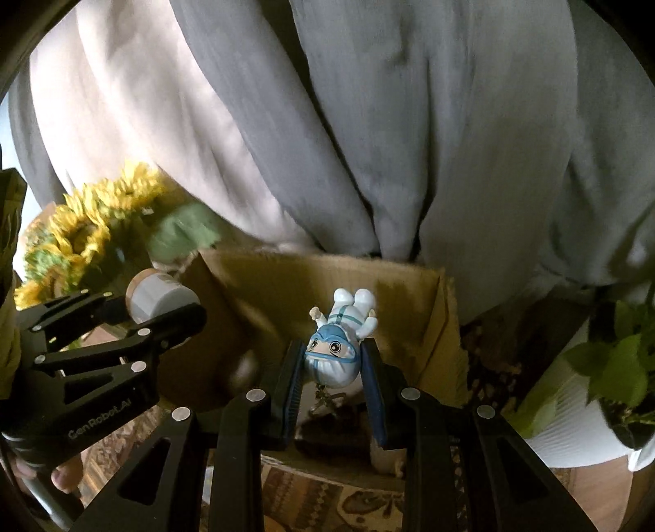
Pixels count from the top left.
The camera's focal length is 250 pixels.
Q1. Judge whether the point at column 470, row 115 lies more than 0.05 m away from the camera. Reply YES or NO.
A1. YES.

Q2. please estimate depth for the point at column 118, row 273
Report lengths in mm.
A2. 211 mm.

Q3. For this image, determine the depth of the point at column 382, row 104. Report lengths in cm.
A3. 13.6 cm.

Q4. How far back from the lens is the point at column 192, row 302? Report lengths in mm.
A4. 145 mm.

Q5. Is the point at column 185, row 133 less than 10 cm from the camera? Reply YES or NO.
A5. NO.

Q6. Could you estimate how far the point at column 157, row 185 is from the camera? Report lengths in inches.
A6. 8.6 in.

